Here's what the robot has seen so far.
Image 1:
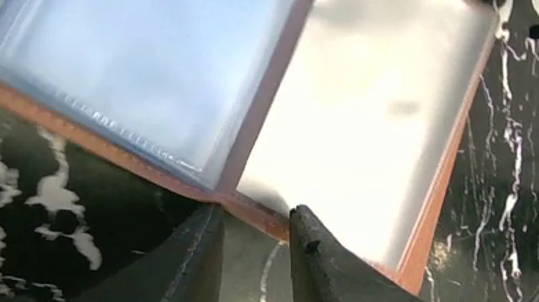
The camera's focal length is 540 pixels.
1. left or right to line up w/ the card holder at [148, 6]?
Left.
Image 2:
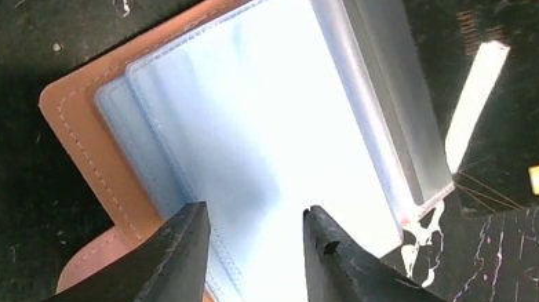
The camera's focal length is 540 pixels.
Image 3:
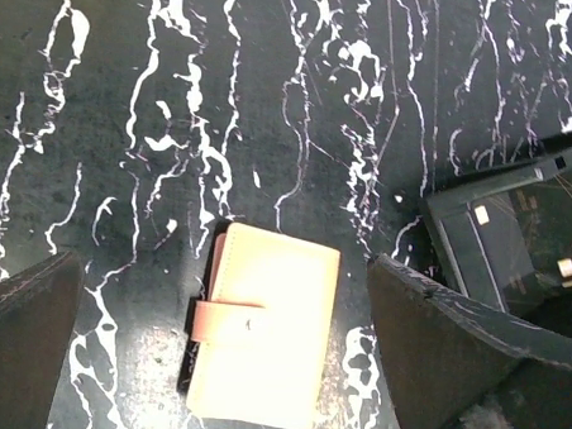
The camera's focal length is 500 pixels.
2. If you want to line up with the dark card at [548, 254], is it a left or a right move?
Right.
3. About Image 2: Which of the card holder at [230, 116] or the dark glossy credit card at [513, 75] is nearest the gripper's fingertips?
The card holder.
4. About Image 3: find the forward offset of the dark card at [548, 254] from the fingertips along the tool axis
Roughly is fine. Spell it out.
Eleven centimetres.
